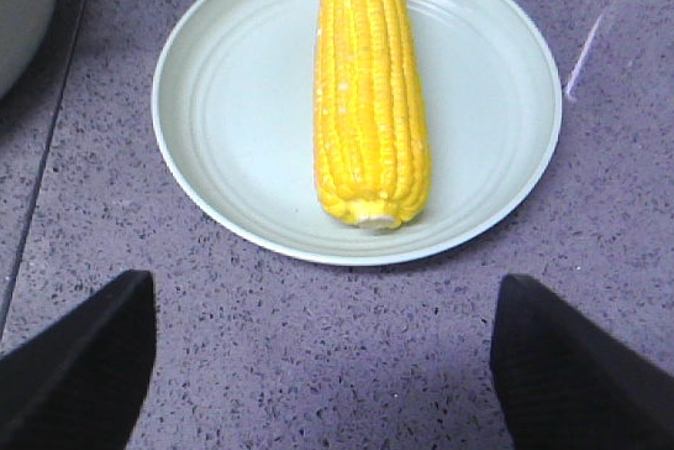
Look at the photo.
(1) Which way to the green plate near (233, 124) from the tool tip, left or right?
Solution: left
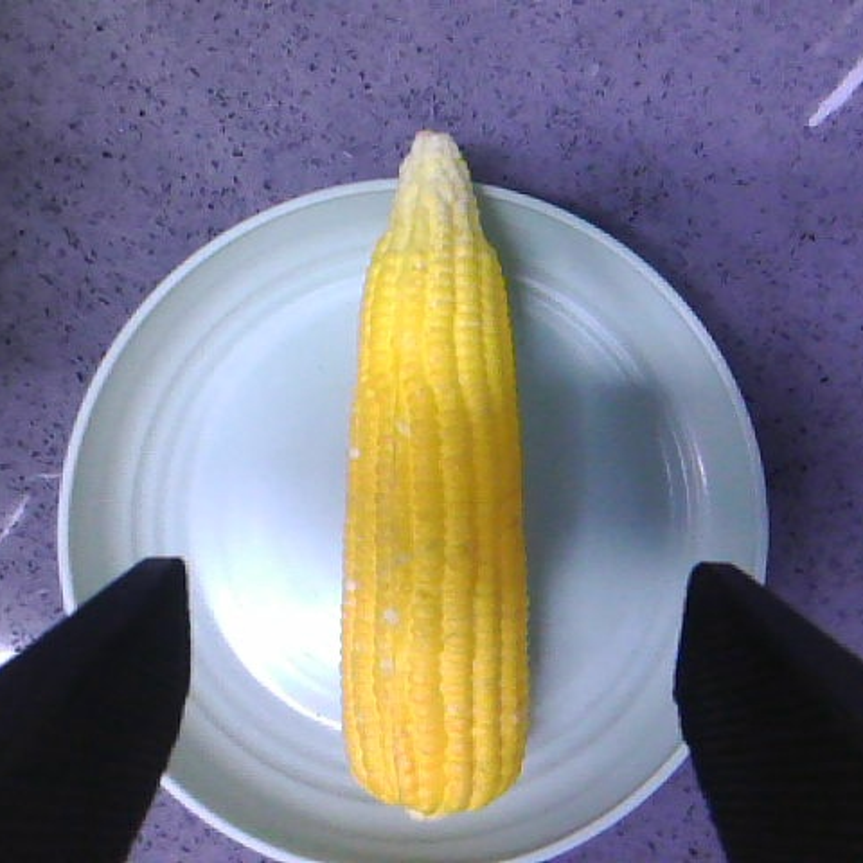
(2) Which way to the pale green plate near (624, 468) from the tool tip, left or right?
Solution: right
